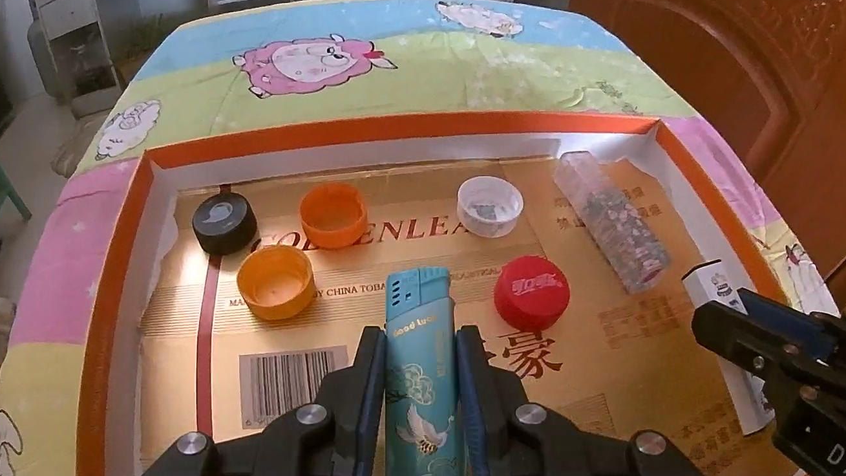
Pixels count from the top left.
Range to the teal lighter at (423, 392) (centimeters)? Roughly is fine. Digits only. 11
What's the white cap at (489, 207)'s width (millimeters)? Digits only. 30
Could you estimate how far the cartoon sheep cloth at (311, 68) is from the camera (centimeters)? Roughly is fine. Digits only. 28
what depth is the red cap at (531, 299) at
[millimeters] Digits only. 145
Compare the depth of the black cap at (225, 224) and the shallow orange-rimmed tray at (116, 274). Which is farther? black cap
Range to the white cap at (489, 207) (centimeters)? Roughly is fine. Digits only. 18
